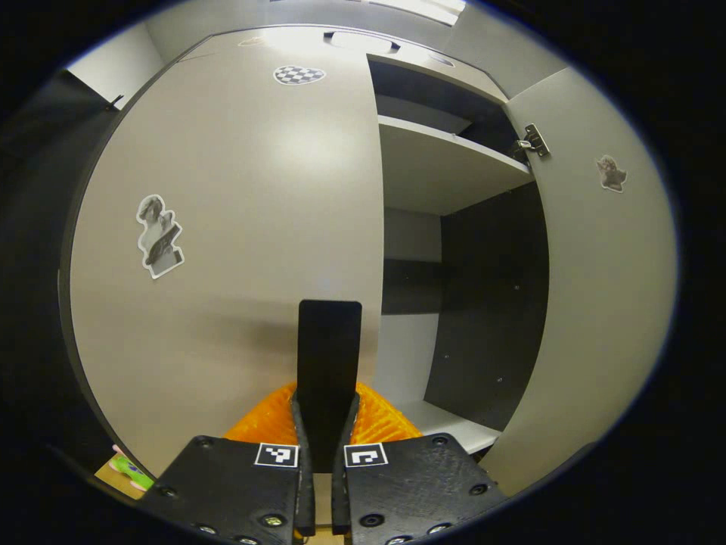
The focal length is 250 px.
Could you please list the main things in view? There is a pale cabinet with one door open, a few stickers, a robot gripper with square markers, a black flat object and something orange behind the gripper.
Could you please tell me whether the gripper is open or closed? The gripper looks nearly closed, with its fingers close together around a black flat object.
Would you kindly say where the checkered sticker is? The checkered sticker is on the upper part of the cabinet's left door, above the chess-piece-shaped sticker.
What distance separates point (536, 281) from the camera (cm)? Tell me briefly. It's roughly 24.9 cm from the lens.
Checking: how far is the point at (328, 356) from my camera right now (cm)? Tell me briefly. That's 10.1 cm.
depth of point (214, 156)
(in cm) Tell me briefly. Roughly 11.9 cm.
